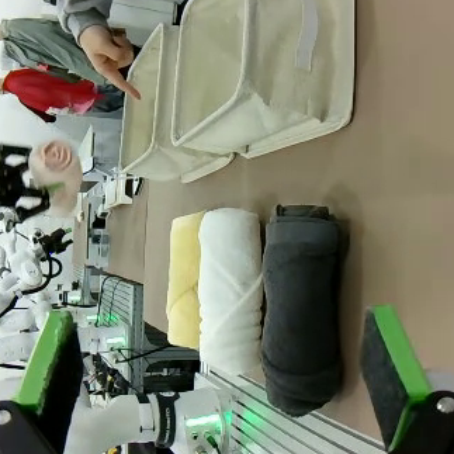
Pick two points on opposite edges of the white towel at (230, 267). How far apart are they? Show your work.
True size ≈ 21.1 cm
Opposite edges: (230, 210), (230, 373)
Size in the image = 373 - 210 = 163 px
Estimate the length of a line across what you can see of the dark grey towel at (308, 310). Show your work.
True size ≈ 7.1 cm
Opposite edges: (265, 311), (336, 310)
Size in the image = sqrt((336 - 265)^2 + (311 - 310)^2) = 71 px
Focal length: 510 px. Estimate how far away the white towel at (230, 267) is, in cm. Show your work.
Distance = focal length * true size / size in the image = 510 * 21.1 / 163 = 66.0 cm
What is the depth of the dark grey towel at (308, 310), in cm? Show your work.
Distance = focal length * true size / size in the image = 510 * 7.1 / 71 = 51.0 cm
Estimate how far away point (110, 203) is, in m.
2.833
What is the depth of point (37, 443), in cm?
9.6
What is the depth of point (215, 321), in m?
0.640
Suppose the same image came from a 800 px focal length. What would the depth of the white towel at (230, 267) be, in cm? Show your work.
Distance = focal length * true size / size in the image = 800 * 21.1 / 163 = 103.6 cm
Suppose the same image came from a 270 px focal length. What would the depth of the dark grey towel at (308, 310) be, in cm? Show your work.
Distance = focal length * true size / size in the image = 270 * 7.1 / 71 = 27.0 cm
